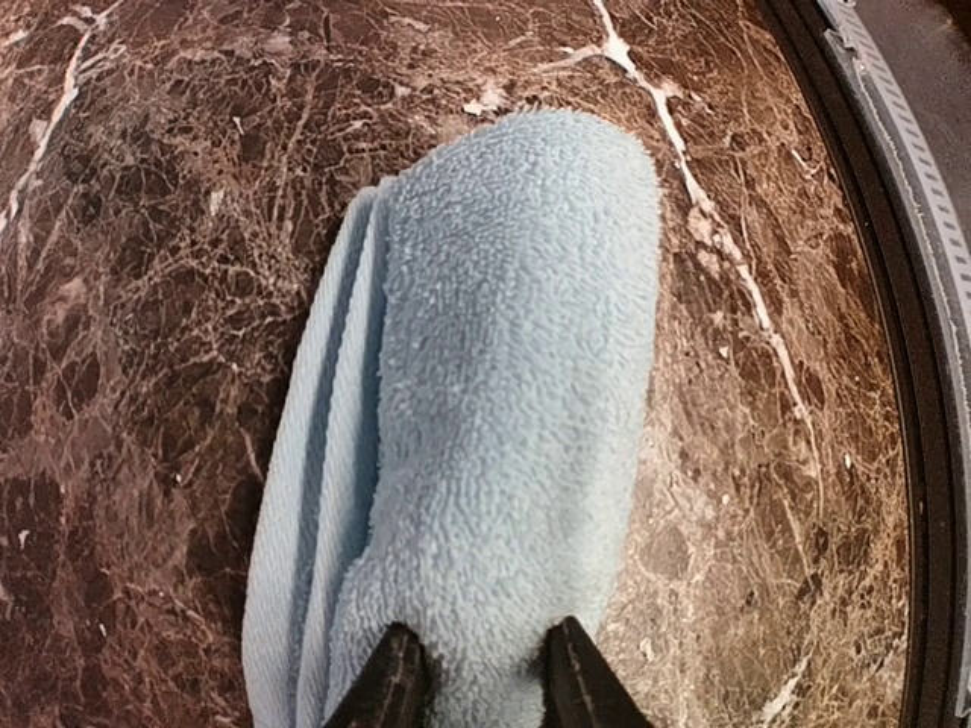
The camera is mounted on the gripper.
[INFO] L/R offset from the gripper to the light blue towel near [463, 413] (centimeters): left by 0.4
[INFO] fingertip plane to the light blue towel near [463, 413] (centimeters): 1.0
[INFO] wrist-cam vertical offset from the gripper's centerline to the light blue towel near [463, 413] (centimeters): up by 4.7
